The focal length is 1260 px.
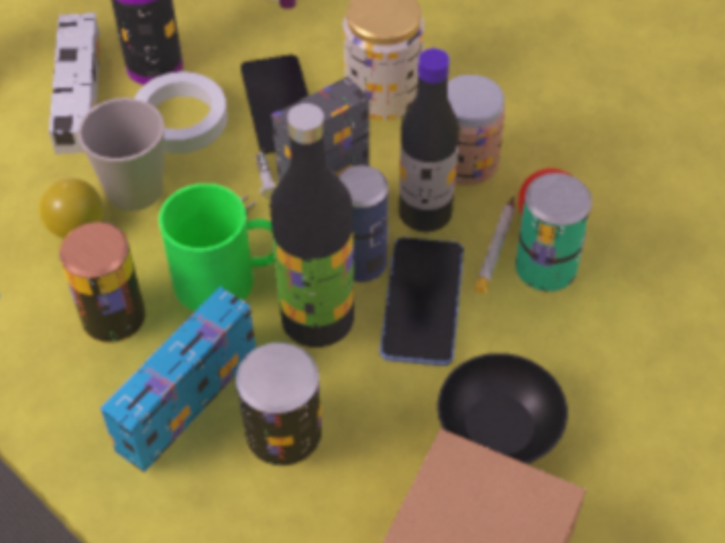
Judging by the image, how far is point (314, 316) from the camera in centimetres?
123.4

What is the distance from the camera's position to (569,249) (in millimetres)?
1259

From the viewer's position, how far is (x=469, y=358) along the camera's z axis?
4.032 feet

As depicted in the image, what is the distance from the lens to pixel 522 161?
1427 millimetres

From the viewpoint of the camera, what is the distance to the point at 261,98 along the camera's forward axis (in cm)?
147.6

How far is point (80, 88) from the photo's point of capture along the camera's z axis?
4.751ft

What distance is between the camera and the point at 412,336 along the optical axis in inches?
50.32

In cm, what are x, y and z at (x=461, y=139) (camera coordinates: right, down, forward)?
(10.6, -14.1, 134.1)

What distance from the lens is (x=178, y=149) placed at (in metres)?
1.431

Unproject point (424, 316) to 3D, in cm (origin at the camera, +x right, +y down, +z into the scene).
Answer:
(6.4, 4.6, 129.3)

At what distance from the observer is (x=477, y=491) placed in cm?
109.1
